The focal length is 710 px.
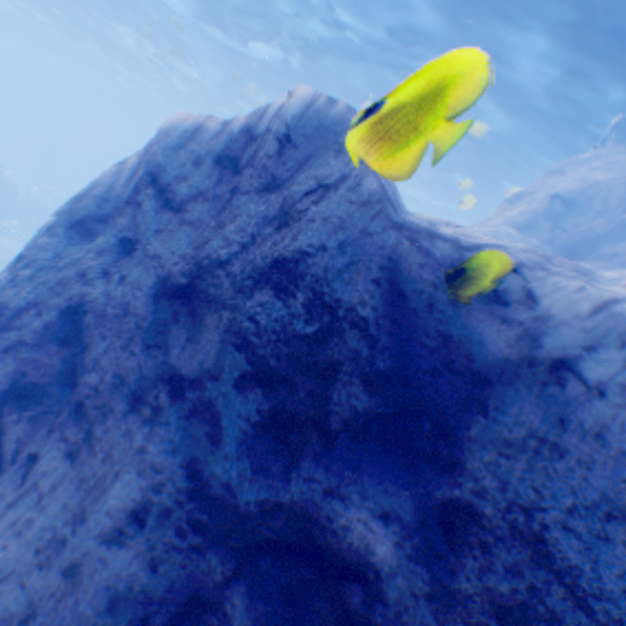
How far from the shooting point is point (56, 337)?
6506 mm

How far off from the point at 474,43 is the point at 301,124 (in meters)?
13.5

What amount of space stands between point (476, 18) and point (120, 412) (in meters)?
14.2

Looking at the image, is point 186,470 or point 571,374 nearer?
point 571,374

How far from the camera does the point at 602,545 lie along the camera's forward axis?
413cm

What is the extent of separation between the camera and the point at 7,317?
7.36 meters

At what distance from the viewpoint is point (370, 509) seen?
189 inches

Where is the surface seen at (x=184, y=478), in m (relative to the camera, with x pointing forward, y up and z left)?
(5.02, -1.14, 0.90)

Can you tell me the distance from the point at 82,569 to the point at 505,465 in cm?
283

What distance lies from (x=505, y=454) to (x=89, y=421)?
123 inches

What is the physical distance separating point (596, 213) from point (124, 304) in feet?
34.5

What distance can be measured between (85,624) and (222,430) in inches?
58.5

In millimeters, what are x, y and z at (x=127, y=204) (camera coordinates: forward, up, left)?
(6800, 1066, 1805)

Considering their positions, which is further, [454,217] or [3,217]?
[454,217]

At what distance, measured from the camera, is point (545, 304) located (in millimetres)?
5010

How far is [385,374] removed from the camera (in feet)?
16.2

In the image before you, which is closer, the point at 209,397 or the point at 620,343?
the point at 620,343

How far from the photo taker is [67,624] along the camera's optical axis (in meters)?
4.70

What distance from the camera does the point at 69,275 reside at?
6.96m

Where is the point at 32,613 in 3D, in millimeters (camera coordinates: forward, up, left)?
(4741, -1947, 1835)

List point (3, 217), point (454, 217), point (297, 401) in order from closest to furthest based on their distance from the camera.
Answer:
point (297, 401), point (3, 217), point (454, 217)

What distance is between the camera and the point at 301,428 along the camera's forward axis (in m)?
4.91

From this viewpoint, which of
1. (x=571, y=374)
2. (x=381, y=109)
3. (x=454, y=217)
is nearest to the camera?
(x=381, y=109)
